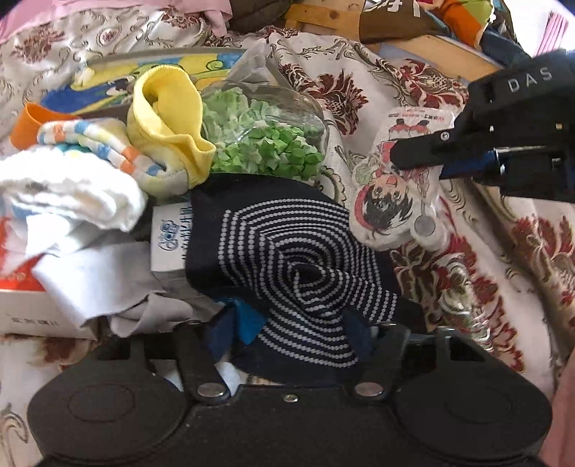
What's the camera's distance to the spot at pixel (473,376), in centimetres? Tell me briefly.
Looking through the camera, the spot at pixel (473,376) is about 5.6 cm away.
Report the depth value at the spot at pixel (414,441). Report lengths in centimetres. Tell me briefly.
Relative to the camera, the spot at pixel (414,441) sits at a depth of 4.1 cm.
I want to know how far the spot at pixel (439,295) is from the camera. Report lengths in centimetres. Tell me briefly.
The estimated depth of the spot at pixel (439,295) from the camera is 15.3 cm.
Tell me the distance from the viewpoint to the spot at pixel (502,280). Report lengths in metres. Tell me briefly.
From the lens, the spot at pixel (502,280) is about 0.179 m away.
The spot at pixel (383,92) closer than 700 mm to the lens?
Yep
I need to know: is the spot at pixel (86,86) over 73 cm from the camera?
Nope
